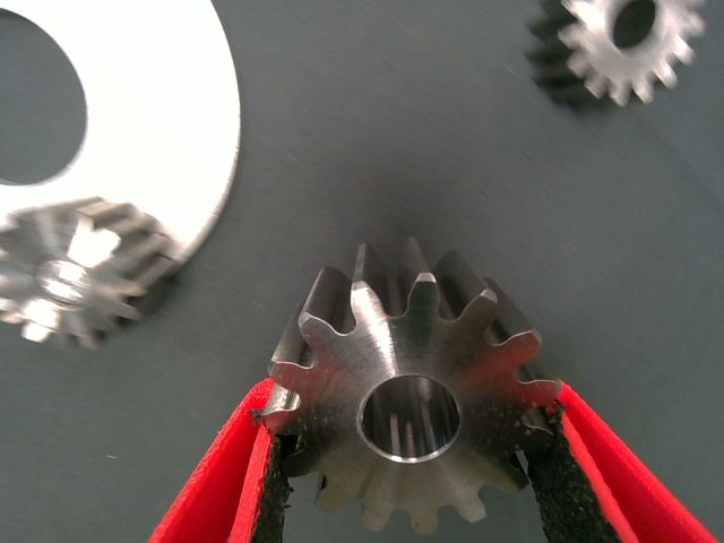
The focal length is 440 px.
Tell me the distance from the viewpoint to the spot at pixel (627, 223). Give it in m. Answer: 0.168 meters.
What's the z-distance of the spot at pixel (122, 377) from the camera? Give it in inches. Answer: 6.6 inches.
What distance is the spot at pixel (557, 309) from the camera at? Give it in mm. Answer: 177 millimeters.
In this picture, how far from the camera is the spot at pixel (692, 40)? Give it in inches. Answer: 5.8 inches.
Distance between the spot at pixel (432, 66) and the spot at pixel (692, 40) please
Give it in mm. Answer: 91 millimeters.
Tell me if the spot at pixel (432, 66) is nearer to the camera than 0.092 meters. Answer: No.
